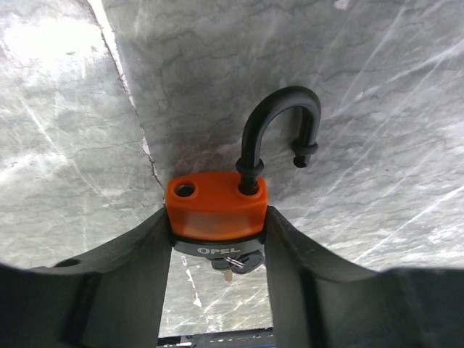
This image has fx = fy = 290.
Q: depth from camera for the black shackle
Report lengths in centimetres. Roughly is fine.
A: 9cm
Q: Operator check: the black shackle left or right of TCP?
A: right
